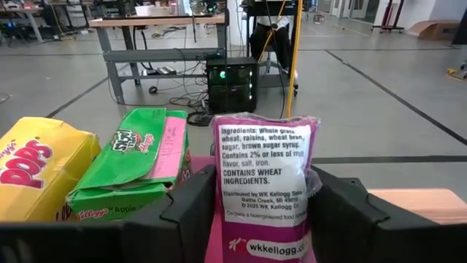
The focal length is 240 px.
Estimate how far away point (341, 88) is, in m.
2.755
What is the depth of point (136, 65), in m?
2.744
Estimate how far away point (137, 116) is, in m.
0.136
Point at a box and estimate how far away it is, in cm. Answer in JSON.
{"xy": [141, 164], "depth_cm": 10.7}
